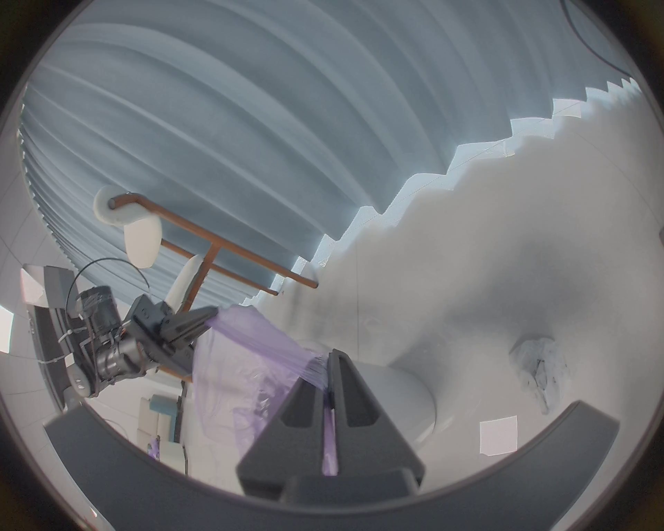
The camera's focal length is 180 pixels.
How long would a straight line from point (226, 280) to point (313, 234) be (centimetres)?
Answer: About 66.4 centimetres, straight-line.
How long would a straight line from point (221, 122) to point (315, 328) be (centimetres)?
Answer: About 67.4 centimetres, straight-line.
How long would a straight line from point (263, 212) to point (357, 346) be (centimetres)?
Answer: About 53.1 centimetres, straight-line.
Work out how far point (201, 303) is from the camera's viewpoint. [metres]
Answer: It's 1.367 metres away.
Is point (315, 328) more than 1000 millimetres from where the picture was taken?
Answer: No.
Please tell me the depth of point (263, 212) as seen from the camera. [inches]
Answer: I'd say 23.6 inches.
